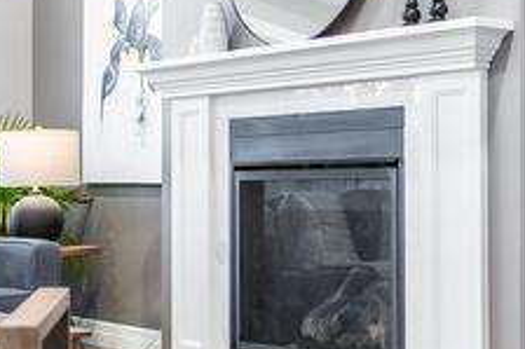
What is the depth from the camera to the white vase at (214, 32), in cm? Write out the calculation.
Edge pixels: (212, 2), (212, 54)
Actual span parallel to the image plane ≈ 20.7 cm
Apparent span = 54 - 2 = 52 px
Focal length ≈ 1200 px
Depth = focal length * actual span / apparent span = 1200 * 20.7 / 52 = 477.7 cm
